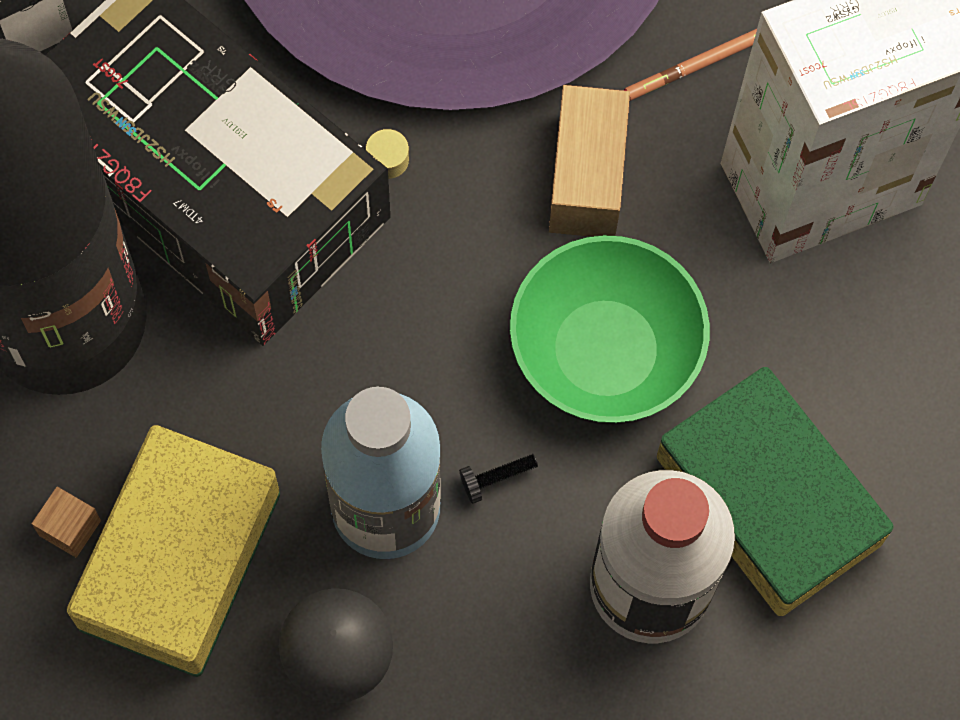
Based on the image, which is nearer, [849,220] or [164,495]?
[164,495]

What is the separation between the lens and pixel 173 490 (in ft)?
3.709

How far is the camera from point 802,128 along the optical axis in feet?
3.558

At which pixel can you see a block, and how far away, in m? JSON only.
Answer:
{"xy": [589, 161], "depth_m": 1.196}

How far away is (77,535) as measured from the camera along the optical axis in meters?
1.140

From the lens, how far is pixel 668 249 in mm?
1222

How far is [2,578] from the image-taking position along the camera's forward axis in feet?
3.786

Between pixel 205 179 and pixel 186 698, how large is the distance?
0.873 ft

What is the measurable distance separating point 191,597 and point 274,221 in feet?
0.646

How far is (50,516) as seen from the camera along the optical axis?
1.142 m

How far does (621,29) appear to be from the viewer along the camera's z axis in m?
1.245

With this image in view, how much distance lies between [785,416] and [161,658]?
341 millimetres

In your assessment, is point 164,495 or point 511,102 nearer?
point 164,495

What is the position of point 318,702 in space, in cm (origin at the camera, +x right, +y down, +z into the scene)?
(-8.2, 17.3, 113.4)

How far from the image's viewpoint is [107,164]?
1163 mm

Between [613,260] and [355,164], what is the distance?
148 millimetres

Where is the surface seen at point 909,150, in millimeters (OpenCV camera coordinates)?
(219, -107, 1143)

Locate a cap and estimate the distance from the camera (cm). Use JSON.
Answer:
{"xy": [390, 151], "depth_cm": 122.4}

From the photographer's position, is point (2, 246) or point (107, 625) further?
point (107, 625)
